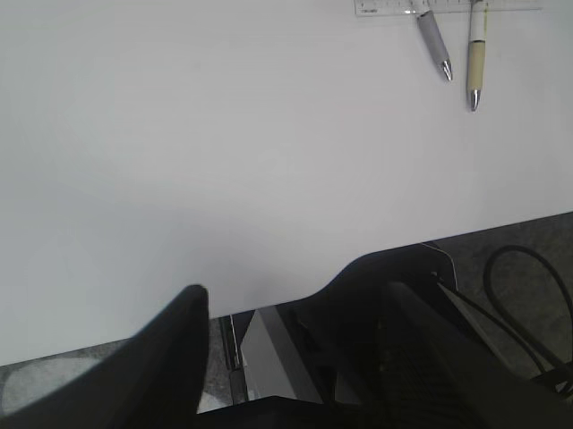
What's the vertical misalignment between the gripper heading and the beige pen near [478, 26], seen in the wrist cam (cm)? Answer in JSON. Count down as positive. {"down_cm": -7.5}
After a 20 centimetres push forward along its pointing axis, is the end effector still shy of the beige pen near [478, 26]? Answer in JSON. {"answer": true}
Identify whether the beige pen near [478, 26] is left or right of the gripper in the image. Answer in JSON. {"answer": "right"}
